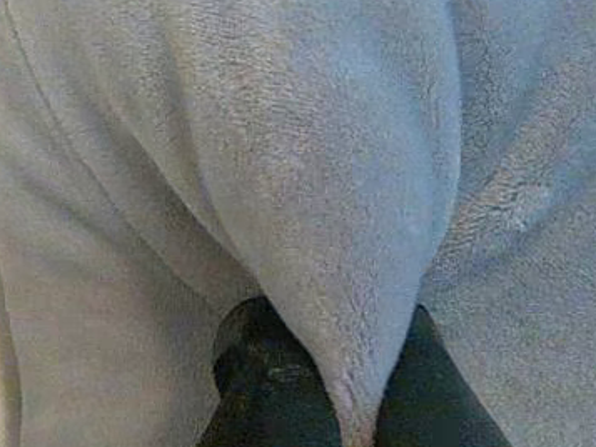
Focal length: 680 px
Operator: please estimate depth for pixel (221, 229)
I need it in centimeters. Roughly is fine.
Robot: ~8 cm
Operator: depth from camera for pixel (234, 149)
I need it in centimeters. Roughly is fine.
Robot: ~7 cm
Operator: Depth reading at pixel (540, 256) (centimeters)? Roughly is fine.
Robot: ~10 cm
